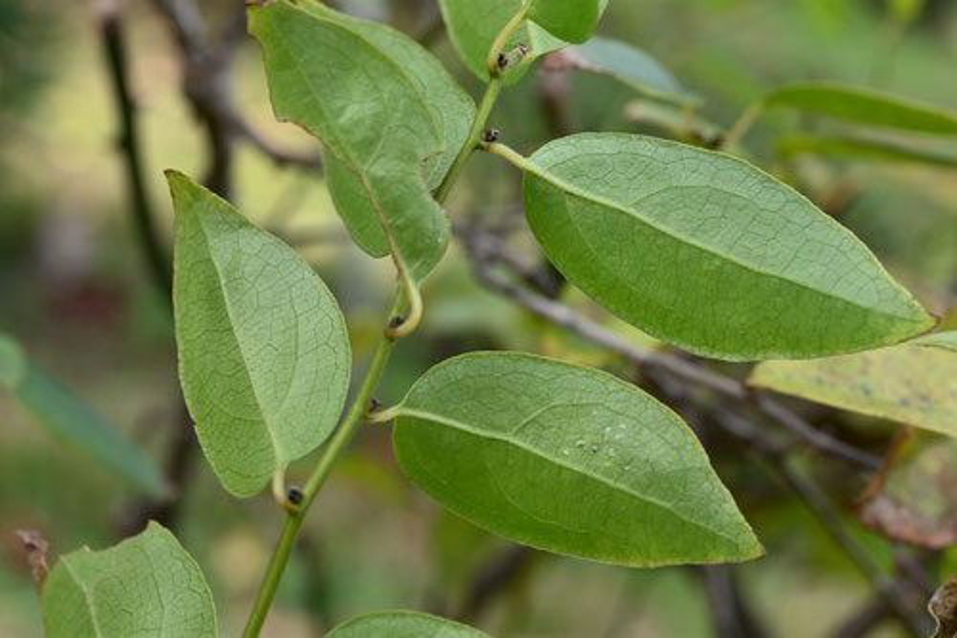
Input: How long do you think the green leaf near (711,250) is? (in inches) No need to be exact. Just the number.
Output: 3
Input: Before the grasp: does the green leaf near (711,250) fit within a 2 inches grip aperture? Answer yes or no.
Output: Yes
